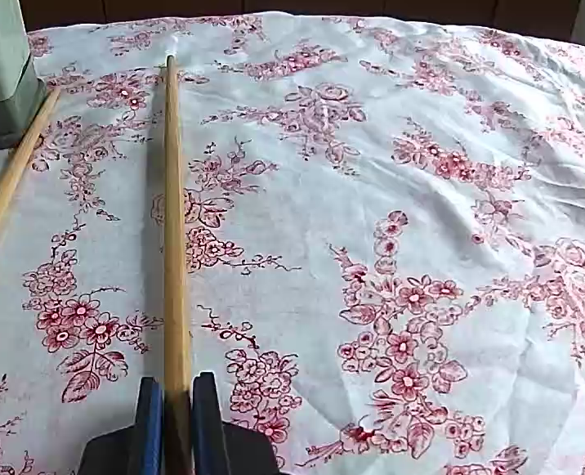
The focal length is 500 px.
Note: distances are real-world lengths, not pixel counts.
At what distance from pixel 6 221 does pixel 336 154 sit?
0.442 feet

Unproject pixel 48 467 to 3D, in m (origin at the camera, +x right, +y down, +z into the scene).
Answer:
(-0.059, 0.059, 0.107)

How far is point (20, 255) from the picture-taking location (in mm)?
154

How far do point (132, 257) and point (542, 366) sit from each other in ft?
0.458

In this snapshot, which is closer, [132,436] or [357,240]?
[132,436]

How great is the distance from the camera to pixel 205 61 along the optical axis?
25.8 cm

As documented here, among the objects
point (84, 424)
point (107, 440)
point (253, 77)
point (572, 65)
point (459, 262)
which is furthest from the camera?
point (572, 65)

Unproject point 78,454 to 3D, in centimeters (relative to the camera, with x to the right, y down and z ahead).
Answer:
(-5.2, 5.5, 11.1)

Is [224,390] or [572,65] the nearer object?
[224,390]

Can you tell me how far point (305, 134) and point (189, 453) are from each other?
146mm

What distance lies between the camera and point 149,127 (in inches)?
8.30

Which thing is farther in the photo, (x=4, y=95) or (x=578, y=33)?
(x=578, y=33)

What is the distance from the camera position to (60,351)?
0.131 m

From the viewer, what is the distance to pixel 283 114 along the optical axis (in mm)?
228

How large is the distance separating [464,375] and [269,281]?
0.222 feet

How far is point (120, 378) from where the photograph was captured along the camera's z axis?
0.128 m

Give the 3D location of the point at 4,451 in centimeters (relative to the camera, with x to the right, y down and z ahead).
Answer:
(-7.3, 5.6, 10.7)

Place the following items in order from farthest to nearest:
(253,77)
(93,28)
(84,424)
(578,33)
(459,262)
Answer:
(578,33) → (93,28) → (253,77) → (459,262) → (84,424)

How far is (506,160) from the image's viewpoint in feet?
0.737

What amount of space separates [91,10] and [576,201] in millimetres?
1323

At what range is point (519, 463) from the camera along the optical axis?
0.122m

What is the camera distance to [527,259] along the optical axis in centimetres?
17.9
